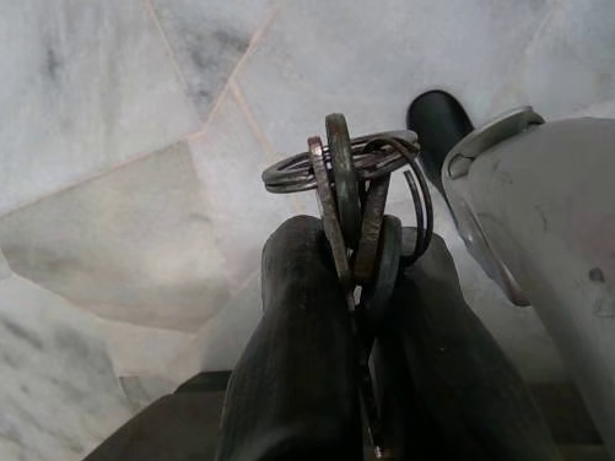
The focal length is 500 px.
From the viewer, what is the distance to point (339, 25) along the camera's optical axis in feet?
1.897

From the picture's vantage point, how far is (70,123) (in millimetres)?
682

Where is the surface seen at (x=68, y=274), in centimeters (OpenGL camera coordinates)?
(-36.0, -6.6, -75.3)

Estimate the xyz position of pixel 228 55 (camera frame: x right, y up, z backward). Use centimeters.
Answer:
(-9.7, 21.5, -61.2)

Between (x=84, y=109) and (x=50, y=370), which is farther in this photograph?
(x=50, y=370)

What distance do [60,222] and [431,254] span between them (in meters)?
0.753

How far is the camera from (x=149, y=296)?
0.737 m

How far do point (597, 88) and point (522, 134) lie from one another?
1.264 feet

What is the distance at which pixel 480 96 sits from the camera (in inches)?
22.40

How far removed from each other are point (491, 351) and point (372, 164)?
3.3 cm

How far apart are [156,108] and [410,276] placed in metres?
0.636

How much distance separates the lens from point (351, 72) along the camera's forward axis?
0.589m

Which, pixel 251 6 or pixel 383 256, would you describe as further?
pixel 251 6

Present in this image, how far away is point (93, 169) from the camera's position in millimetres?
694

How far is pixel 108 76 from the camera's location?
651 mm

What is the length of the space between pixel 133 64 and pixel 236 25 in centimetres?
14.7

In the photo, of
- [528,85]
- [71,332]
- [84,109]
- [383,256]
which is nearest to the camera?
[383,256]

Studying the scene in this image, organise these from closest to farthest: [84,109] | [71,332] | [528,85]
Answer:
[528,85] → [84,109] → [71,332]

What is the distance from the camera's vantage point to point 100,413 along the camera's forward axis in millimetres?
812

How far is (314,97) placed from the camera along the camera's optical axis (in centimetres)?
60.4

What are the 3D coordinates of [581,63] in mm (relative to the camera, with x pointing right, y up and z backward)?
(304, 186, -541)

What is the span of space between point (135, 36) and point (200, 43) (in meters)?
0.087

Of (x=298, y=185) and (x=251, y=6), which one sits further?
(x=251, y=6)
